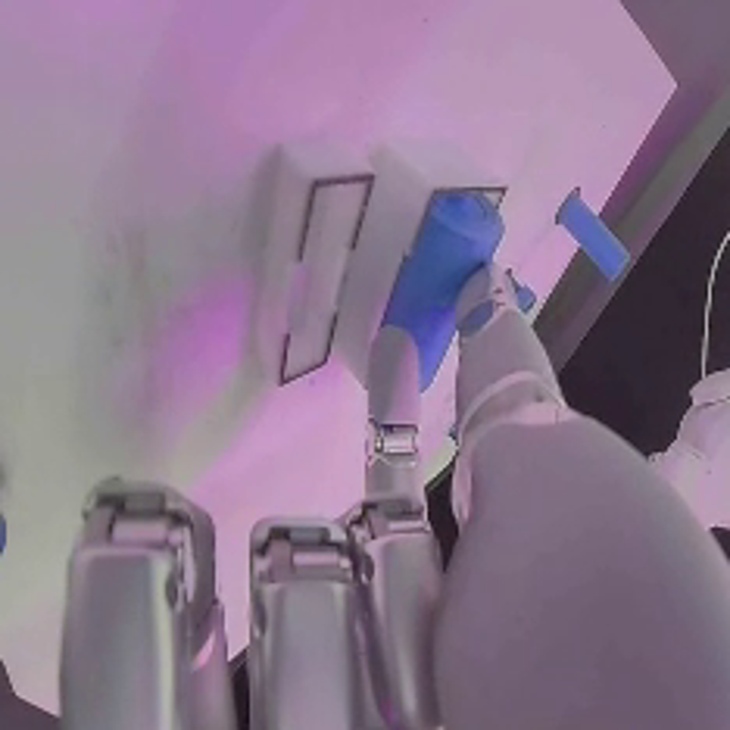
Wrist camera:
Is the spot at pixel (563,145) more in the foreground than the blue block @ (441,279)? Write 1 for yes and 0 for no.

0

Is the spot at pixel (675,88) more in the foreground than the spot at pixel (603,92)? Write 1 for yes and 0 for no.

0

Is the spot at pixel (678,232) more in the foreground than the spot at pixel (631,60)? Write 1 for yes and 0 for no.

0

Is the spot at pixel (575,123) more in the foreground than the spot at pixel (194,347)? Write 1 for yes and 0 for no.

0

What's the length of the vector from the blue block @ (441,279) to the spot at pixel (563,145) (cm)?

11.0 cm

